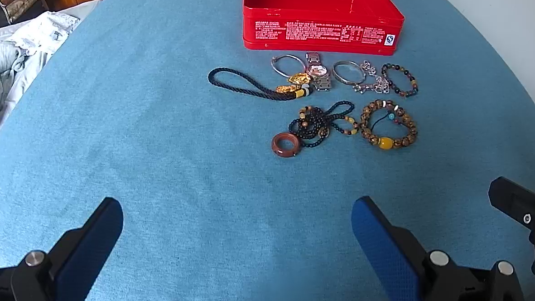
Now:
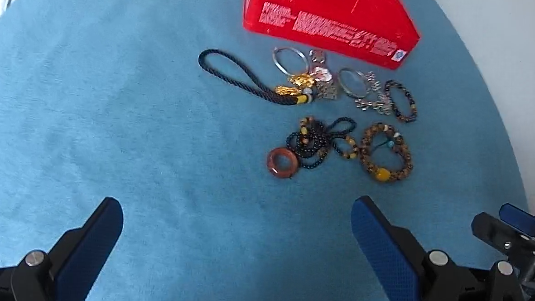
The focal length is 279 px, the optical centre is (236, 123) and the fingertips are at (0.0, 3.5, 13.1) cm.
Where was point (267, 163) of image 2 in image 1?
[272, 147]
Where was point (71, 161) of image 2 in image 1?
[110, 166]
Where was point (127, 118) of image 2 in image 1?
[153, 129]
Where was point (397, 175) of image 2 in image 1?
[402, 142]
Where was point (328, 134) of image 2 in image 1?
[327, 117]
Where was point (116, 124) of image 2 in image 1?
[144, 135]
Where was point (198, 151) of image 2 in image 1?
[212, 146]
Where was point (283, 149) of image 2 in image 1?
[285, 134]
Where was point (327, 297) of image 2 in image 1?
[341, 259]
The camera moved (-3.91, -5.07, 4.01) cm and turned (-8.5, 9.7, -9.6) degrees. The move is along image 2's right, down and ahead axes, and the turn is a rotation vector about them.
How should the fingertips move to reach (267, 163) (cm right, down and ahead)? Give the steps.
Match in image 1: (272, 147)
Lens distortion: small
Without the rotation = (272, 147) rotated by (8.5, -9.7, 9.6) degrees = (224, 107)
Parallax in y = 107 - 163 = -56 px
Pixels from centre = 107 - 123 = -16 px
Depth = (focal length * move down - pixels from centre * move ahead) / parallax = (279 * (-5.07) - (-16) * 4.01) / (-56) = (-1414.53 - (-64.16)) / (-56) = -1350.37 / (-56) = 24.1 cm
Right of the camera = (x - centre x) * depth / focal length = (267 - 236) * 24.1 / 279 = 2.7 cm
Down from the camera = (y - centre y) * depth / focal length = (163 - 123) * 24.1 / 279 = 3.5 cm
Offset = (right, down, depth) - fingertips = (2.7, 3.5, 24.1) - (0.0, 3.5, 13.1) = (2.7, 0.0, 11.0) cm
Is that point where the fingertips would close? no
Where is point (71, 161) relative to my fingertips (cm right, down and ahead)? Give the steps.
Match in image 1: (110, 166)
Lens distortion: large, but it mostly cancels out here
Without the rotation = (110, 166) rotated by (8.5, -9.7, 9.6) degrees = (46, 99)
Parallax in y = 99 - 161 = -62 px
Pixels from centre = 99 - 123 = -24 px
Depth = (focal length * move down - pixels from centre * move ahead) / parallax = (279 * (-5.07) - (-24) * 4.01) / (-62) = (-1414.53 - (-96.24)) / (-62) = -1318.29 / (-62) = 21.3 cm
Right of the camera ~ -14.5 cm
Down from the camera ~ 3.3 cm
Offset = (right, down, depth) - fingertips = (-14.5, 3.3, 21.3) - (0.0, 3.5, 13.1) = (-14.5, -0.2, 8.2) cm
Is that point where the fingertips would close? no
